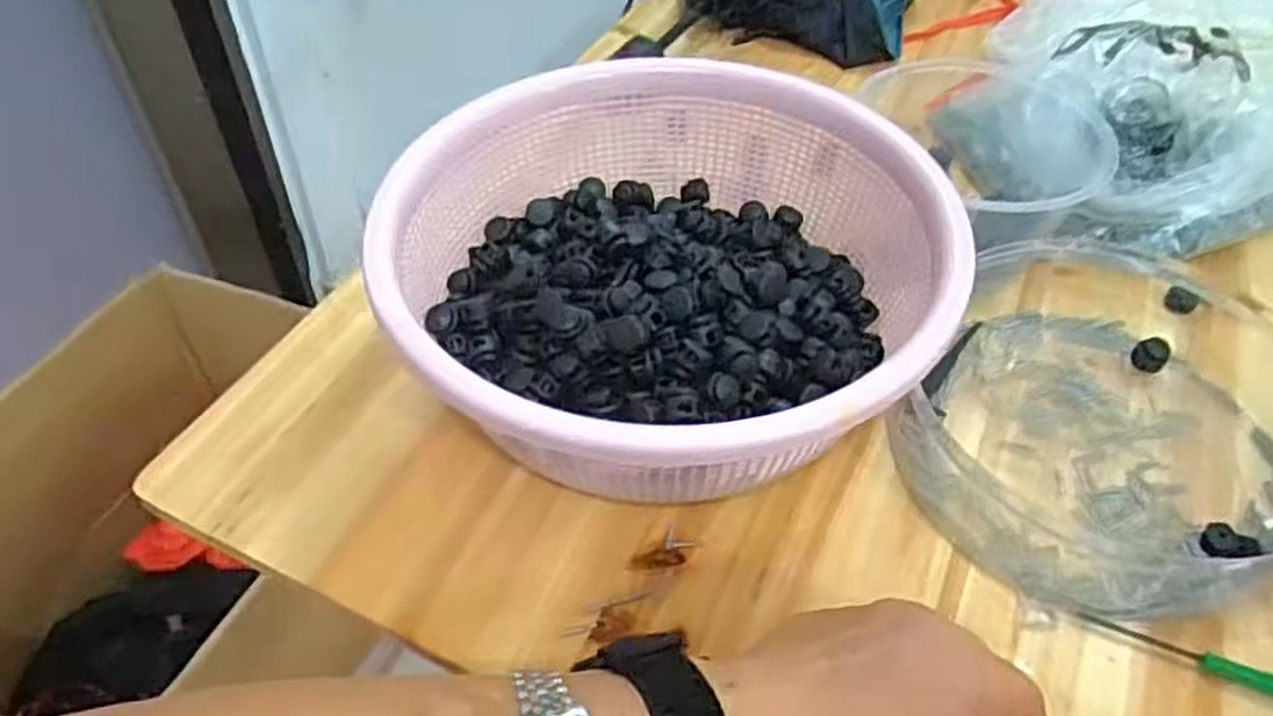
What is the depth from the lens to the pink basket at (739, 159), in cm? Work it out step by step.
Opposite edges: (361, 271), (976, 271)
Physical size parallel to the image plane ≈ 33.3 cm
Apparent size = 976 - 361 = 615 px
Focal length ≈ 910 px
Depth = focal length × physical size / apparent size = 910 × 33.3 / 615 = 49.3 cm
